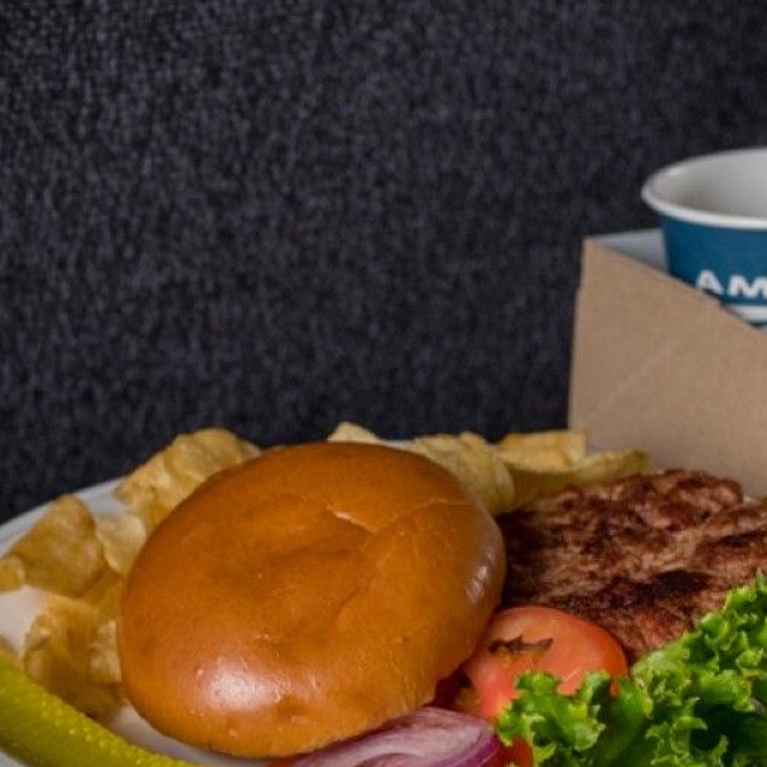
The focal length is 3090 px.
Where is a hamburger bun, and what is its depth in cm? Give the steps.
Location: (306, 601)
Endpoints: (122, 680), (493, 522)
Size in the image = √((493 - 122)² + (680 - 522)²) = 403 px
True size ≈ 10.0 cm
Depth = focal length × true size / size in the image = 3090 × 10.0 / 403 = 76.7 cm
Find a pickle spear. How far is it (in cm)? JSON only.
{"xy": [119, 766], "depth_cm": 74.8}
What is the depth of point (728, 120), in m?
1.054
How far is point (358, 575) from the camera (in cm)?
76.5
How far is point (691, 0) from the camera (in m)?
1.008
